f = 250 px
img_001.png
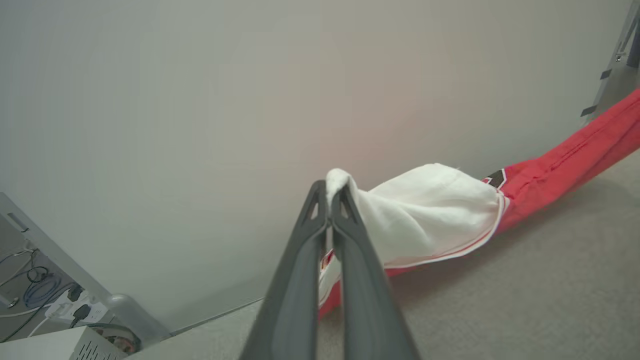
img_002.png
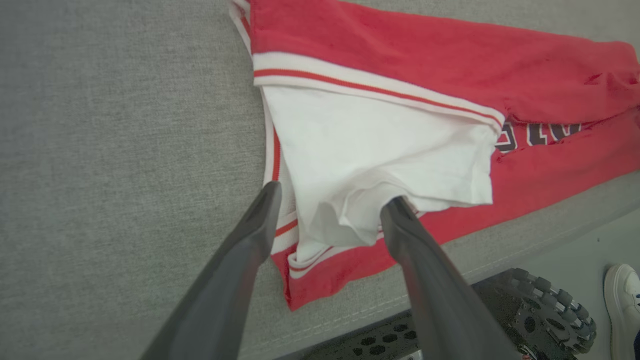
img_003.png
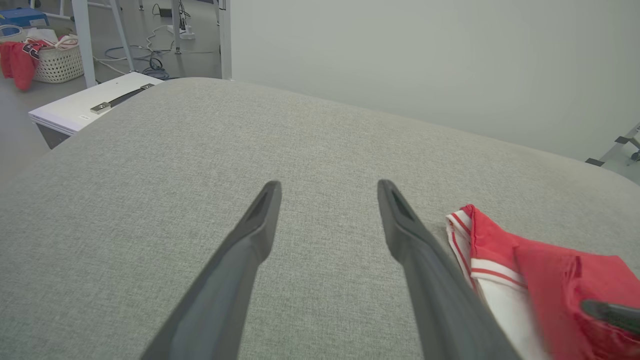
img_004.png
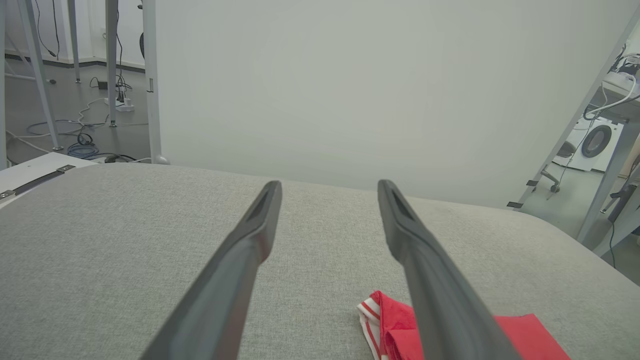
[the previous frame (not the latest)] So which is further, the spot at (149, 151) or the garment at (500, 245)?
spot at (149, 151)
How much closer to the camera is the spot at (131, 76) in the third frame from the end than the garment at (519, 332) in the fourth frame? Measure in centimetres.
13.0
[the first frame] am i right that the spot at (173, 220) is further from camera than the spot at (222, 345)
yep
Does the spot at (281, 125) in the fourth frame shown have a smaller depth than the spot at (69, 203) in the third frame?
nope
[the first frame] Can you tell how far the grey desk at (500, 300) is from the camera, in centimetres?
20.3
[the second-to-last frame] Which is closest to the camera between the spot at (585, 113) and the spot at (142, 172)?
spot at (142, 172)
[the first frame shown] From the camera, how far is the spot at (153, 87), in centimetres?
28.7
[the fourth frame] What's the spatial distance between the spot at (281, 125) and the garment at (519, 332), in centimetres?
60.5
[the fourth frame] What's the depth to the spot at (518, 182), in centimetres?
79.5
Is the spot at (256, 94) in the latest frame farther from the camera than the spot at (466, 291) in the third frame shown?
yep
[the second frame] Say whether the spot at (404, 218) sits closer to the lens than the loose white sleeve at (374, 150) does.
yep
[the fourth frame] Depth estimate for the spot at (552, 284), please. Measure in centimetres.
35.9
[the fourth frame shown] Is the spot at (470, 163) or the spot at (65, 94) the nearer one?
spot at (470, 163)
